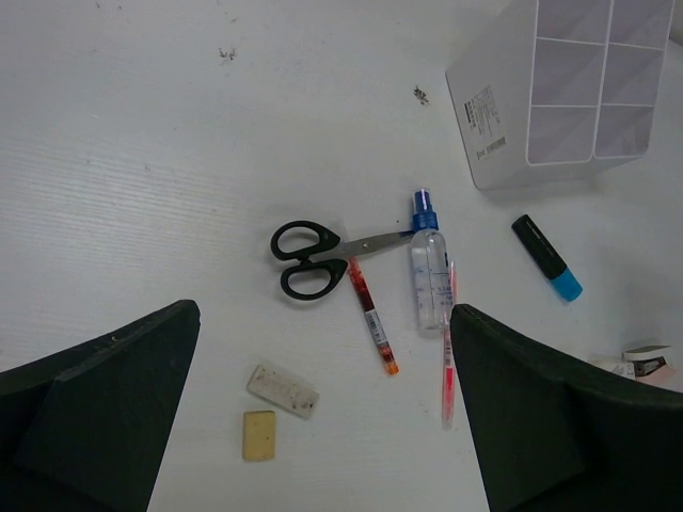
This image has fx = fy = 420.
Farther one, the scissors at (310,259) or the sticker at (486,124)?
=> The sticker
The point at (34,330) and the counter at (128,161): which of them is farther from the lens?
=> The counter at (128,161)
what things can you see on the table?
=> there's a pair of scissors, a clear spray bottle, a few pens and markers, a couple of small blocks that look like erasers, and a white organizer with compartments.
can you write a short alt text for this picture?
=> a robot gripper's view of stationery and a small spray bottle scattered on a white surface.
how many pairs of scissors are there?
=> just one
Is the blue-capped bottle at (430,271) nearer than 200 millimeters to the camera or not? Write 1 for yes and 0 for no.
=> 0
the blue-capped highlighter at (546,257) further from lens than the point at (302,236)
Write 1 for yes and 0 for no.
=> 1
